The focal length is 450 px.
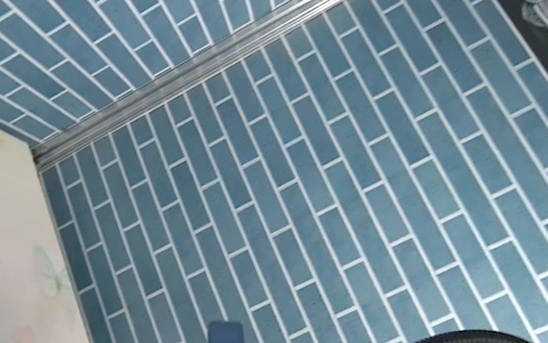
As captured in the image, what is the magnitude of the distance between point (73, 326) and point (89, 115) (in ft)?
1.211

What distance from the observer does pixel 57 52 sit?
65.5 cm

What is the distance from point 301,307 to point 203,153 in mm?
307

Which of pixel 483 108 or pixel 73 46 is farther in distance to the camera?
pixel 483 108

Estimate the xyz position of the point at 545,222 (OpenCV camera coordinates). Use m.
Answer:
(0.396, 0.074, 0.722)

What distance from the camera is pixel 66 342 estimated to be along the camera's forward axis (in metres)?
0.637

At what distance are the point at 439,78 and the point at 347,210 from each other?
0.251 m

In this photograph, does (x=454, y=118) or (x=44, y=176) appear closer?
(x=454, y=118)

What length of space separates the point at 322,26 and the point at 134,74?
342 mm

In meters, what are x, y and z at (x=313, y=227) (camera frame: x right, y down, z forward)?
(0.060, 0.092, 0.769)

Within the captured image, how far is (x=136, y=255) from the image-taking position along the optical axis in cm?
80.3

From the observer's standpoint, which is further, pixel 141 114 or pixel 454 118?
pixel 141 114

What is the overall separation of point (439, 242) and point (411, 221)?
0.050m

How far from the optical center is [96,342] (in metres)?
0.774

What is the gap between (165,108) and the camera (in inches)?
33.67

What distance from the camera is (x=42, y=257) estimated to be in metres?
0.679

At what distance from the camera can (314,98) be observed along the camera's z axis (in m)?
0.812

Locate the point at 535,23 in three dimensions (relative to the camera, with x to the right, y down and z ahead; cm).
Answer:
(40.3, -21.1, 78.7)

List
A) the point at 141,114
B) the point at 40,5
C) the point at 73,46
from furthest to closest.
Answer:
1. the point at 141,114
2. the point at 73,46
3. the point at 40,5

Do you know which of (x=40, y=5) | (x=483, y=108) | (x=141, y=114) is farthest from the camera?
(x=141, y=114)

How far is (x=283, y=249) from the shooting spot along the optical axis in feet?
2.519

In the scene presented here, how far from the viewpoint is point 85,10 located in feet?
2.009

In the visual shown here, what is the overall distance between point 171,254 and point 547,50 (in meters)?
0.683
